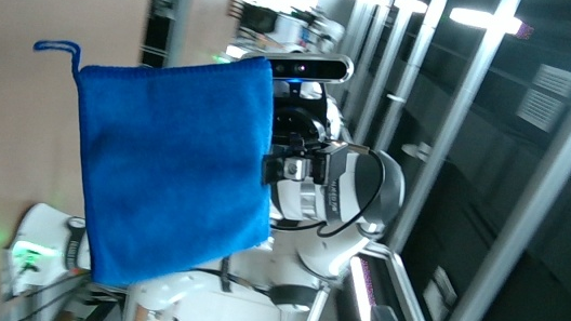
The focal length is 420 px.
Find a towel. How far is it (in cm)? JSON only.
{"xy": [175, 139], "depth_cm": 19.0}
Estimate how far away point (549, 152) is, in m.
0.96
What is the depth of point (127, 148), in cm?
18.6
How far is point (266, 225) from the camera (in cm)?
21.8
